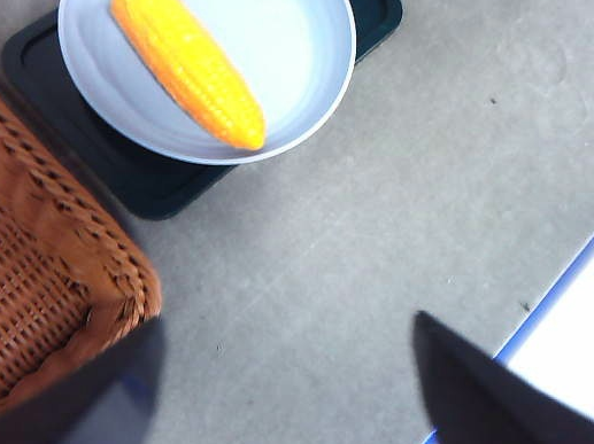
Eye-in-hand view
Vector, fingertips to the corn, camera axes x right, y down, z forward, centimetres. (-7.9, -13.6, 21.9)
